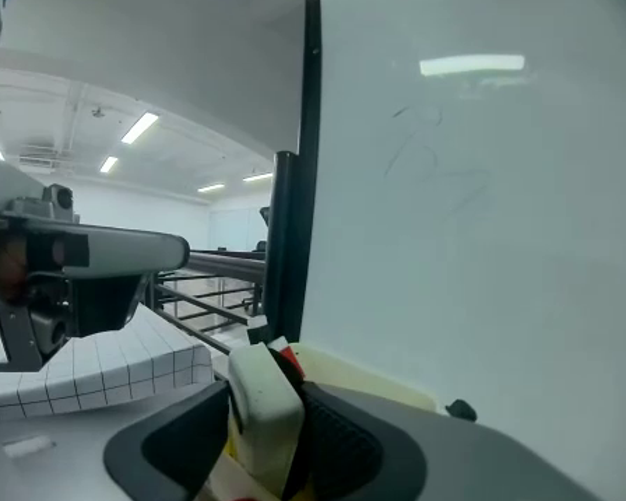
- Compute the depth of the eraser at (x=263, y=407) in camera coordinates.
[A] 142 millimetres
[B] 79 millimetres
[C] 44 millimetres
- [B]
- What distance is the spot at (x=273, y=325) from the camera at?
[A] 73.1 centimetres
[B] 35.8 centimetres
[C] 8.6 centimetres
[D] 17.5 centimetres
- [D]
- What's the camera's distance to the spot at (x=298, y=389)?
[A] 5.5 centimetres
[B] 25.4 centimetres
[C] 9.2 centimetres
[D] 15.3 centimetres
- [C]
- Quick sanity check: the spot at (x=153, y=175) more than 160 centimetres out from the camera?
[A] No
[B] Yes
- [B]
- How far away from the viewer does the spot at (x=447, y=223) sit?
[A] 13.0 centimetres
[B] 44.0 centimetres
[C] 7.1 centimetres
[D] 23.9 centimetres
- [A]
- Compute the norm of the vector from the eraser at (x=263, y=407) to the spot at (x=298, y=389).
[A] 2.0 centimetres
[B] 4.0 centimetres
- [A]
